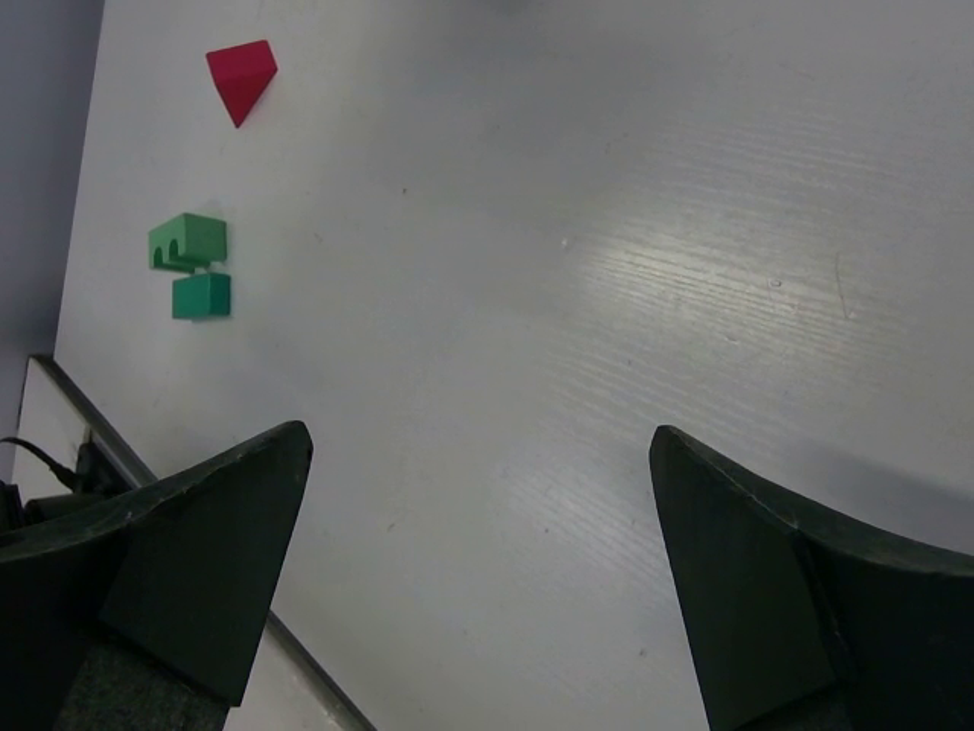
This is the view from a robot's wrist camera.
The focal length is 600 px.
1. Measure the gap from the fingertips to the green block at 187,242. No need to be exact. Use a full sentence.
From the end effector fingertips to the green block at 187,242 it is 35 cm.
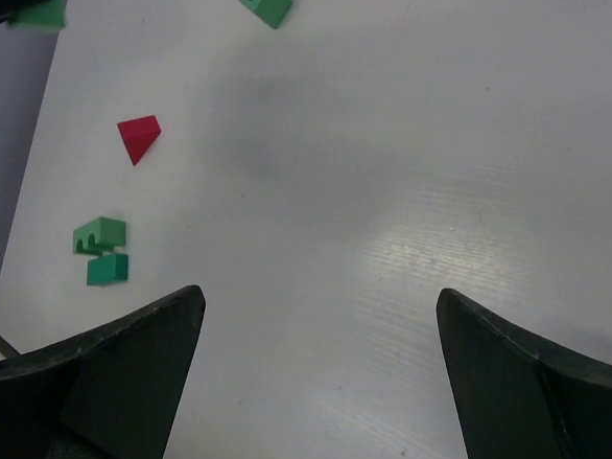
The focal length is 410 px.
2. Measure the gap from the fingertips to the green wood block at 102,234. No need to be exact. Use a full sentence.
From the end effector fingertips to the green wood block at 102,234 it is 39 cm.
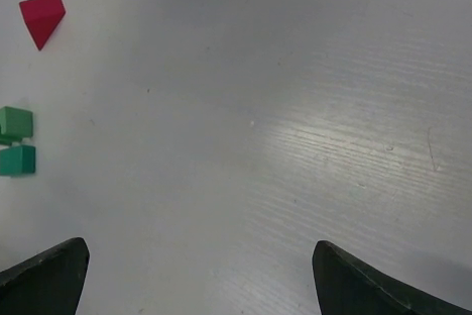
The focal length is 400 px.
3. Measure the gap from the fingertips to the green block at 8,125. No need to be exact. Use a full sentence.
From the end effector fingertips to the green block at 8,125 it is 35 cm.
